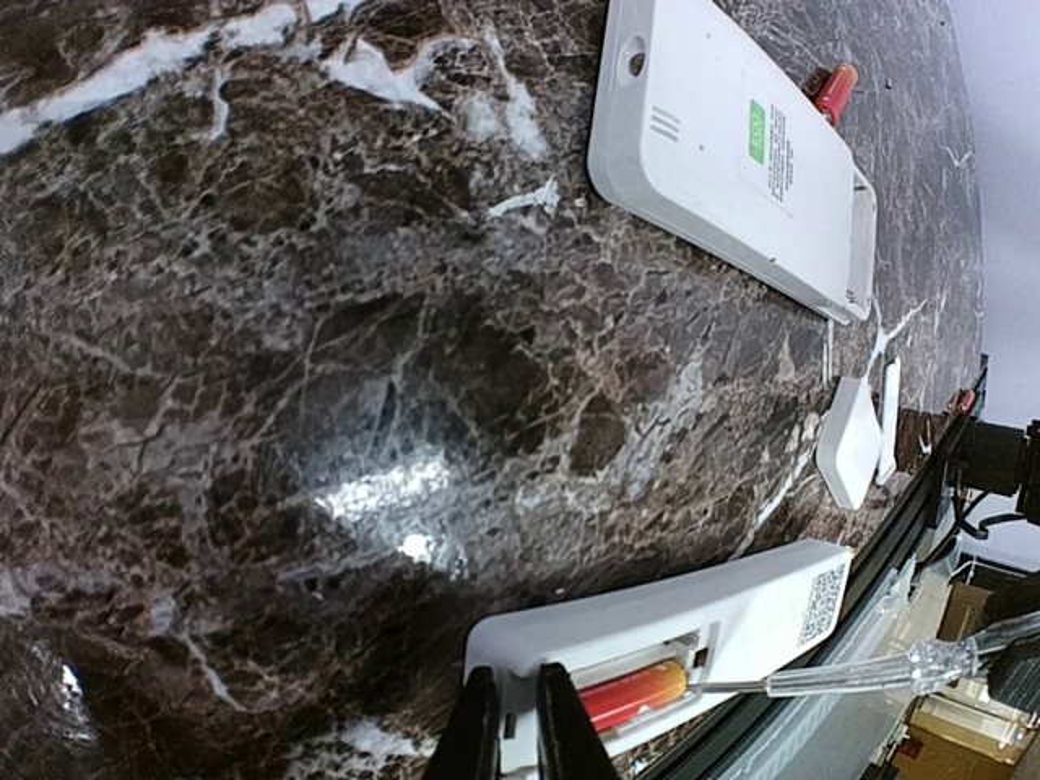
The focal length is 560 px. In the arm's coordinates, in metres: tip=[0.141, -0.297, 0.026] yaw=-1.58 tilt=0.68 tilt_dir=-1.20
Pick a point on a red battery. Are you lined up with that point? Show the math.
Red battery: at (611, 702)
Where the gripper would land if lowered vertically: (477, 651)
Error right in the image: about 0.022 m
Error up in the image: about -0.015 m
Image right, in the arm's axes = (cos(yaw), sin(yaw)) = (cos(-1.58), sin(-1.58)) = (-0.009, -1.000)
Image up, in the arm's axes = (-sin(yaw), cos(yaw)) = (1.000, -0.009)
Move = error right * image right + error up * image up = 0.022 * (-0.009, -1.000) + (-0.015) * (1.000, -0.009) = (-0.015, -0.022) m
New position = tip + move = (0.141, -0.297) + (-0.015, -0.022) = (0.126, -0.319) m
Distance to move = sqrt((-0.015)^2 + (-0.022)^2) = 0.027 m
Lined up (within 0.02 m)? 0.027 >= 0.02, so no
